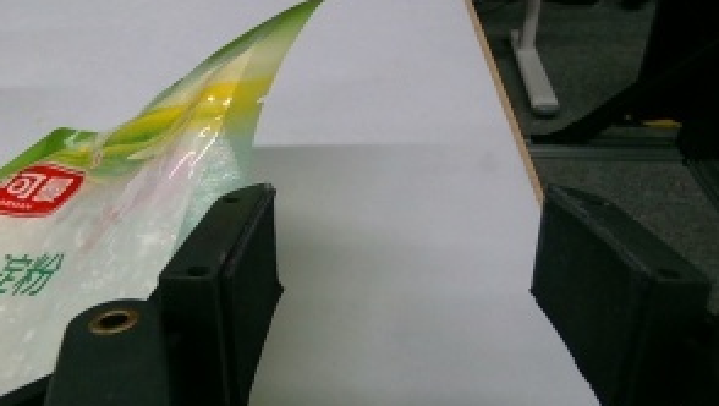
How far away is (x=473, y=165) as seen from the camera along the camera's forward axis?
0.682 ft

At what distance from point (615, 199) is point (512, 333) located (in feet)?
3.590

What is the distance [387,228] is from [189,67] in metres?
0.165

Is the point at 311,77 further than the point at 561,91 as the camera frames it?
No

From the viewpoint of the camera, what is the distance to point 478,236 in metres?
0.179

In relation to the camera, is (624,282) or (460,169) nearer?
(624,282)

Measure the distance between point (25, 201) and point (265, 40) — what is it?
76mm

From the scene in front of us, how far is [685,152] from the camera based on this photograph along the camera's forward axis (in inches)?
47.84

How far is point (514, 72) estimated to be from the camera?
1584 millimetres

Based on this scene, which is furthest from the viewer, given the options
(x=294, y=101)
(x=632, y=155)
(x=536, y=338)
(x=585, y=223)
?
(x=632, y=155)

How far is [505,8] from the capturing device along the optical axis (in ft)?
6.387

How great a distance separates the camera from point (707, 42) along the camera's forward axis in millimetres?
1056

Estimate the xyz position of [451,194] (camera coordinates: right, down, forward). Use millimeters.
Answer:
(34, -3, 195)

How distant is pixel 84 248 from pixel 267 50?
0.195ft

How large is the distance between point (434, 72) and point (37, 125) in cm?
19.1

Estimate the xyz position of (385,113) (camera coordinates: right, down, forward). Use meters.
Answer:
(0.012, -0.040, 0.239)

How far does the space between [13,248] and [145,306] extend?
0.258 feet

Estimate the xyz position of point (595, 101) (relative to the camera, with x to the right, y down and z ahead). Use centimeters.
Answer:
(64.3, -27.7, 144.2)

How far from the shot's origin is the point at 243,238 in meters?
0.079

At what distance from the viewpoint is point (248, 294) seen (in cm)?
7.9

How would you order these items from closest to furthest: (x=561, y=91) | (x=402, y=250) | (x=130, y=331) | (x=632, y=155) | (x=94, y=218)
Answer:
(x=130, y=331) < (x=94, y=218) < (x=402, y=250) < (x=632, y=155) < (x=561, y=91)

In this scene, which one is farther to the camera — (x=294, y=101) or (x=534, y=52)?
(x=534, y=52)

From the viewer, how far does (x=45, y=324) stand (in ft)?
0.337
